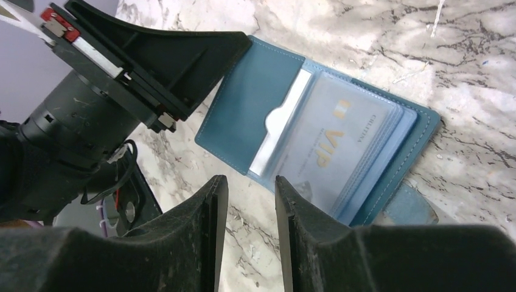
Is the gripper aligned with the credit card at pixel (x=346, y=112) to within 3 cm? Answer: No.
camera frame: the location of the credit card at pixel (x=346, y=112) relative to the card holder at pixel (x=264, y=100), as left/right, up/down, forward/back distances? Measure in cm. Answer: Right 5.2 cm, down 1.5 cm and back 4.2 cm.
